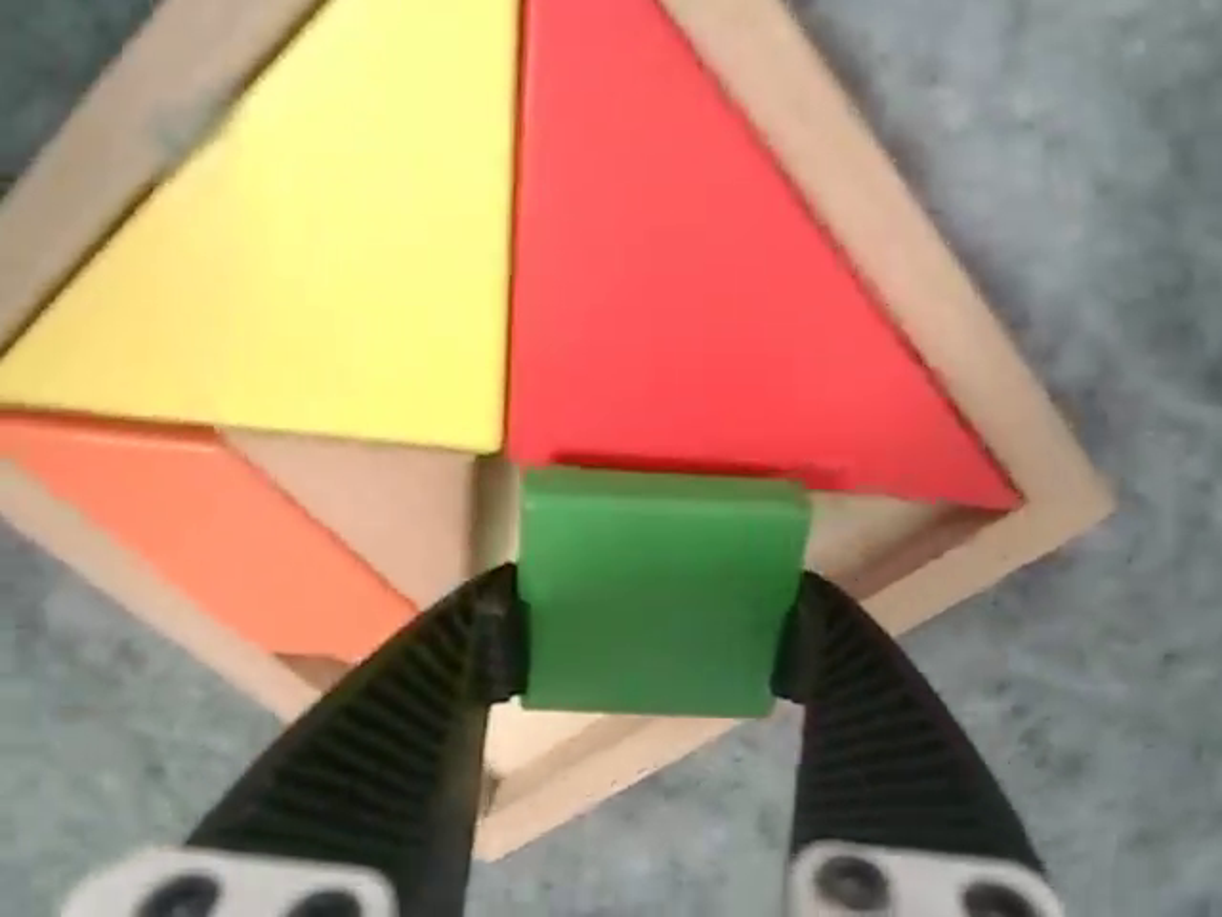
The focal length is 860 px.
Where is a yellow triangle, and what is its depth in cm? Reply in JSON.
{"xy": [312, 281], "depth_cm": 10.3}
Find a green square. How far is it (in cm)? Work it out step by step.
Pixel: (655, 577)
Endpoints: (519, 586), (792, 602)
Size in pixels = √((792 − 519)² + (602 − 586)²) = 273 px
Physical size ≈ 3.5 cm
Distance = focal length × physical size ÷ size in pixels = 860 × 3.5 ÷ 273 = 11.0 cm
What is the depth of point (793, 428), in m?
0.11
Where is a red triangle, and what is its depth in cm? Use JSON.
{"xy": [697, 333], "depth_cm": 10.5}
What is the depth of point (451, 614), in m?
0.11
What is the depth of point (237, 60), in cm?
9.2
